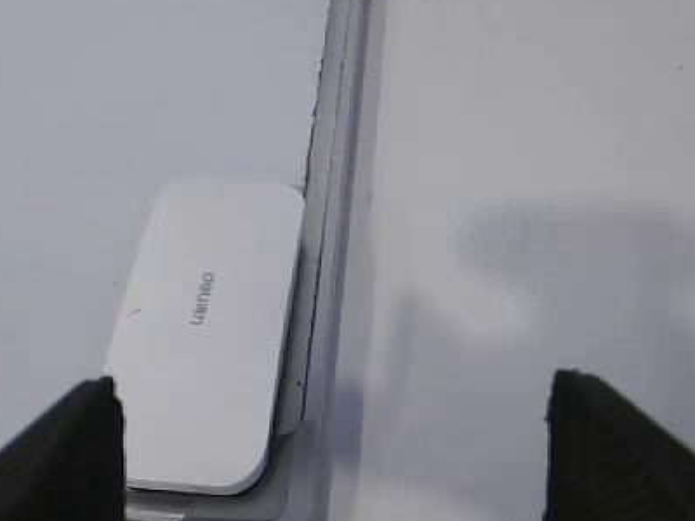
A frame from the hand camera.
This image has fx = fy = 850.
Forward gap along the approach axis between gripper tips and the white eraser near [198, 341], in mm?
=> Approximately 162 mm.
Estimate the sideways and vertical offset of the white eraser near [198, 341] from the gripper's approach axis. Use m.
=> Move 0.044 m left and 0.081 m down.
